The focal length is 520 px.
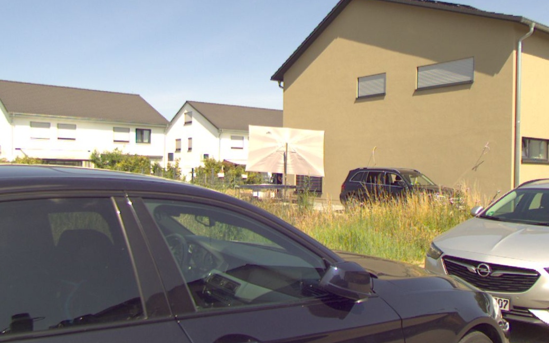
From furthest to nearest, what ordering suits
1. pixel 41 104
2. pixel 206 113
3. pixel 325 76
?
pixel 206 113
pixel 41 104
pixel 325 76

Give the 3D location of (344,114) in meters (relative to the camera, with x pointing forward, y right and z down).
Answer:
(22.83, 3.03, -2.39)

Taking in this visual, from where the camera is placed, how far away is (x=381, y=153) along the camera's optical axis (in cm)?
2128

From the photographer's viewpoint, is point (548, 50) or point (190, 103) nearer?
point (548, 50)

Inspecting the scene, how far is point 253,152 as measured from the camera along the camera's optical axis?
21.9 meters

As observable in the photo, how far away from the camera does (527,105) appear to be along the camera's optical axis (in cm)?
1757

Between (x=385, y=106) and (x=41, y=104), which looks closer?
(x=385, y=106)

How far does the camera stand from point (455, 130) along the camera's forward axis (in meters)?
18.8

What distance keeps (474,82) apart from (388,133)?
3.66 m

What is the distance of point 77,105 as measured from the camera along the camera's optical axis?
4565 cm

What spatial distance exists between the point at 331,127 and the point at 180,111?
3834 cm

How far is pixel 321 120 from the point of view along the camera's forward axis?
2393cm

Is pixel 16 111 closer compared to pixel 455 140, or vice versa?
pixel 455 140

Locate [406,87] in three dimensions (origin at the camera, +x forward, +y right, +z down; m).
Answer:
(20.34, 5.04, -3.08)

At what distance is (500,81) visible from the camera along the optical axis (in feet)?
57.4

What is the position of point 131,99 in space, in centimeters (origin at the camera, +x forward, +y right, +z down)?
(5189, -1428, -693)

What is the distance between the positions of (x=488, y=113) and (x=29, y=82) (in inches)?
1651

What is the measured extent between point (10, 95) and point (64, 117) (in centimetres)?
510

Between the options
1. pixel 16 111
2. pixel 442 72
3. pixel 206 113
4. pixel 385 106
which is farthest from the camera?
pixel 206 113

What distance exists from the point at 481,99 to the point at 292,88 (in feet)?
32.2

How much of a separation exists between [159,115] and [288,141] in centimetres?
3036

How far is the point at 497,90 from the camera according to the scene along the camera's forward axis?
17.6 m

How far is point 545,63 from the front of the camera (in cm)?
1825
